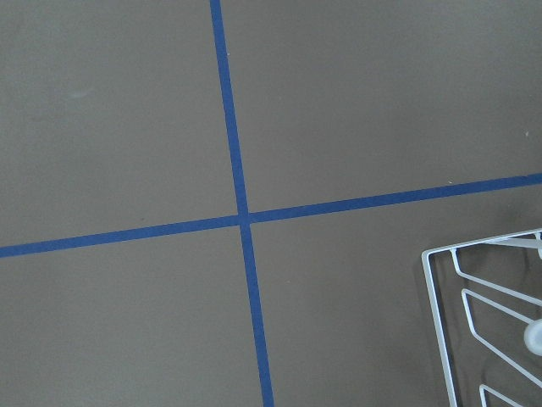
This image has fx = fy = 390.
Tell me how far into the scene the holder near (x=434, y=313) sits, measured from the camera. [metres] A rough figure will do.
0.37m from the camera.
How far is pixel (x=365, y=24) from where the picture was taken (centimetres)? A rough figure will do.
Close to 38cm.
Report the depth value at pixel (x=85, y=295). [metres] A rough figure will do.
The depth is 0.38m.
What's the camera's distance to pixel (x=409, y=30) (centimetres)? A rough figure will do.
Approximately 38cm.
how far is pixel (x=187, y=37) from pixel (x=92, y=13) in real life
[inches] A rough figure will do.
Best guess: 4in.
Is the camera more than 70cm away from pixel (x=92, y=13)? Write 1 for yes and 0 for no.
0
